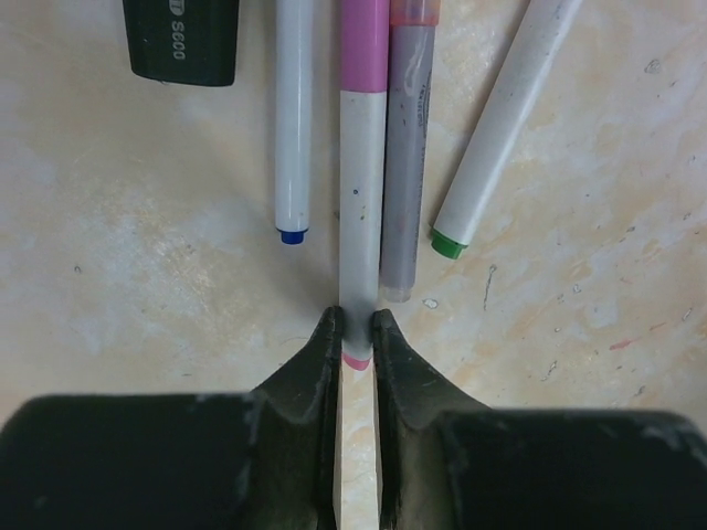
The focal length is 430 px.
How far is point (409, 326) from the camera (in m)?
0.160
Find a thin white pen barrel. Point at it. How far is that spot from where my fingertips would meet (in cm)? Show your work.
Where the fingertips would meet: at (361, 321), depth: about 14.9 cm
Thin white pen barrel: at (548, 19), depth: about 10.9 cm
Ahead = object depth - fingertip depth = 10.9 - 14.9 = -4.0 cm
Right of the fingertips: about 4.8 cm
Down from the fingertips: about -8.2 cm
Total distance = sqrt(ahead^2 + right^2 + down^2) = sqrt((-4.0)^2 + 4.8^2 + (-8.2)^2) = 10.3 cm
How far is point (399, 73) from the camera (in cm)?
11.1
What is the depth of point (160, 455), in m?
0.032
